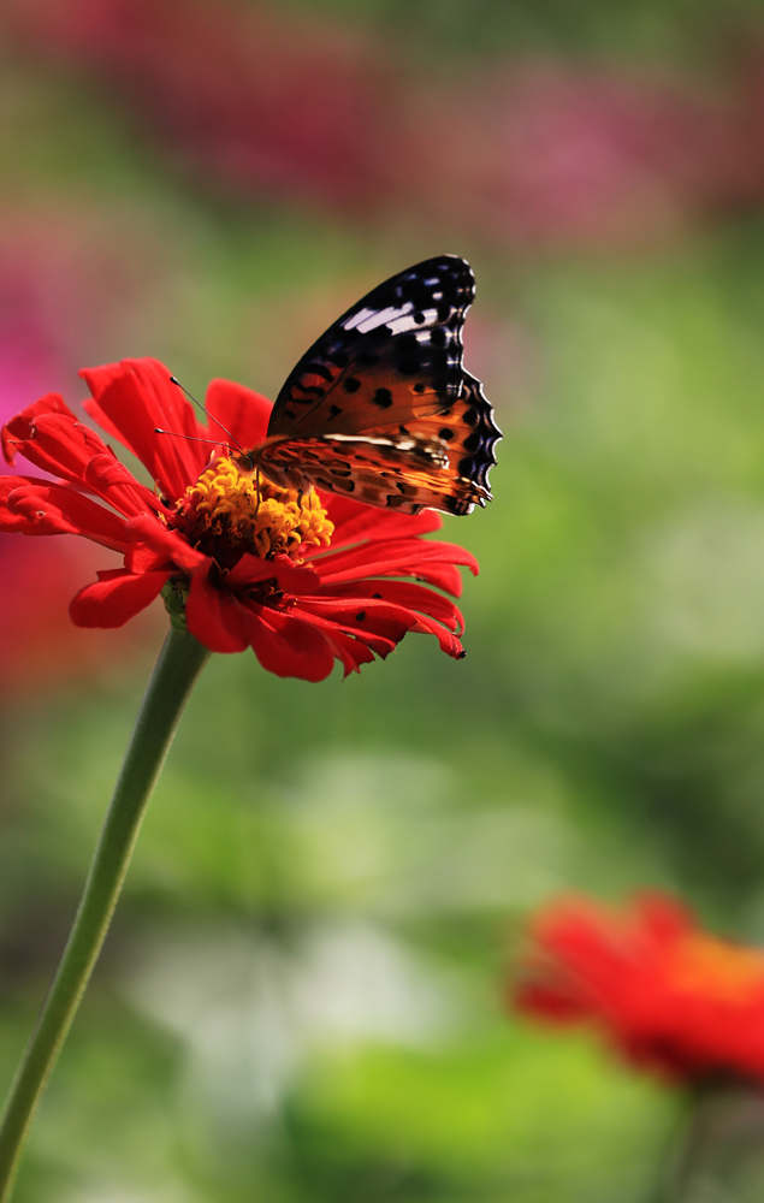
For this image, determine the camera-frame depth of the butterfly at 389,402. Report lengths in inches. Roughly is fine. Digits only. 9
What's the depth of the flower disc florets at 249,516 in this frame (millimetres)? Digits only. 228
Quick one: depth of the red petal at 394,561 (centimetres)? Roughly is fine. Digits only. 23
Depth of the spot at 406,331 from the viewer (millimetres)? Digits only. 229
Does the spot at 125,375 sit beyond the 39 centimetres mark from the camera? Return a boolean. false
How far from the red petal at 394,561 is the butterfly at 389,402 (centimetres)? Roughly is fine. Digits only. 2
